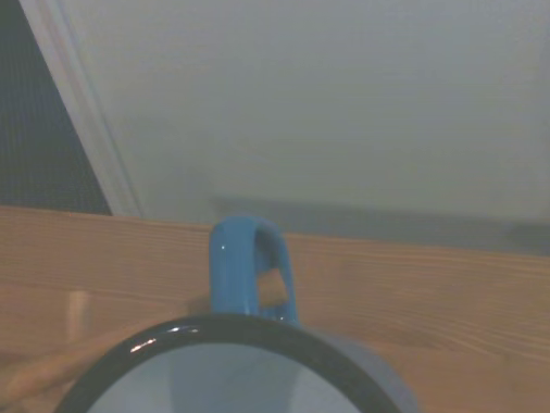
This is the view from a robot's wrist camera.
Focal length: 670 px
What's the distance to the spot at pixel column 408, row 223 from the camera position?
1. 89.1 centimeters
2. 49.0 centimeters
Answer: 1.
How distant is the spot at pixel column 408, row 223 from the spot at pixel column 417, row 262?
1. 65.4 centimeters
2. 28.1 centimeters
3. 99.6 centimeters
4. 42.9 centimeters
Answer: 4.
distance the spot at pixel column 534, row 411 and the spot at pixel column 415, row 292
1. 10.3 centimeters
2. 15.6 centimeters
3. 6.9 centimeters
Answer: 1.
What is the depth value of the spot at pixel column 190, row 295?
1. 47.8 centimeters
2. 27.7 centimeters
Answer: 1.
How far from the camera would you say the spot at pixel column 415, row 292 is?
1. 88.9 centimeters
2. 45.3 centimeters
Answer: 2.
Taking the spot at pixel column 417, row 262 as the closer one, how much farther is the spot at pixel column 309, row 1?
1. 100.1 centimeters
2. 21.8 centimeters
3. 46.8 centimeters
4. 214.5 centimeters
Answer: 2.
